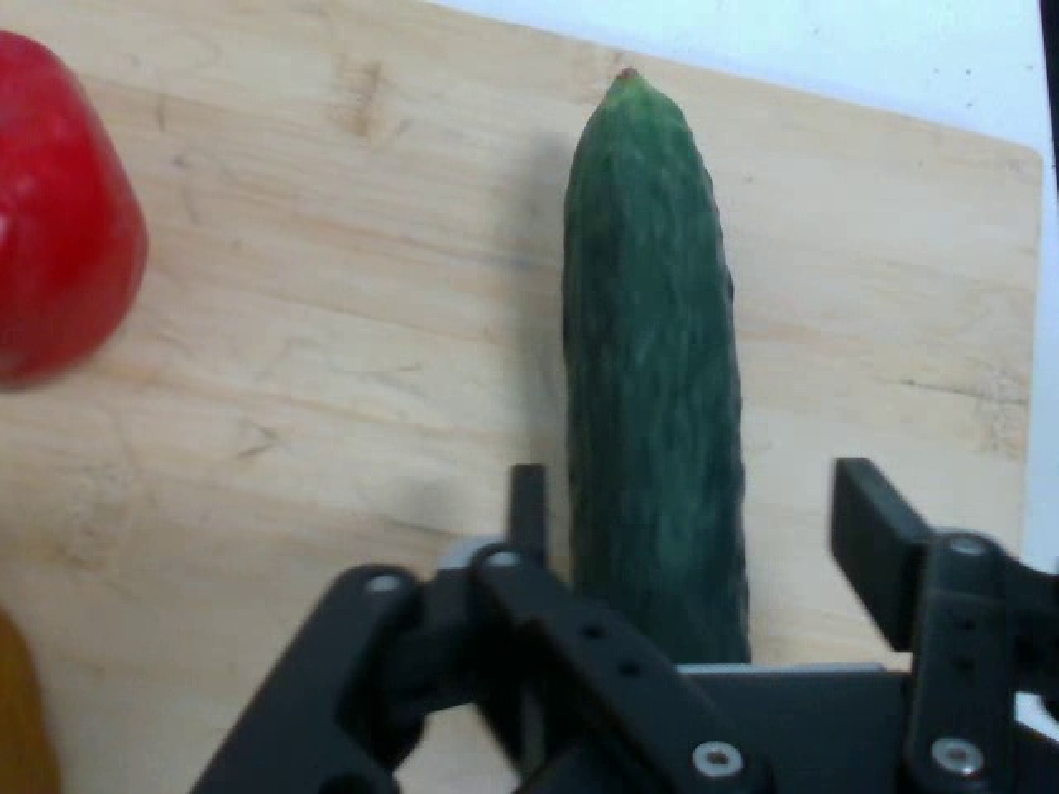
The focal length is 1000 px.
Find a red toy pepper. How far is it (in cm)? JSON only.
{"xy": [48, 215], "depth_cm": 19.2}
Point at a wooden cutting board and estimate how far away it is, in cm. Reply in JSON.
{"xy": [297, 381], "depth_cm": 24.5}
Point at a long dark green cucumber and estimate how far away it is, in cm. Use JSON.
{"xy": [652, 364], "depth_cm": 20.1}
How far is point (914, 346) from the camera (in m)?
0.267
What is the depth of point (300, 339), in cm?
24.8
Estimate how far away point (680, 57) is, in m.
0.290
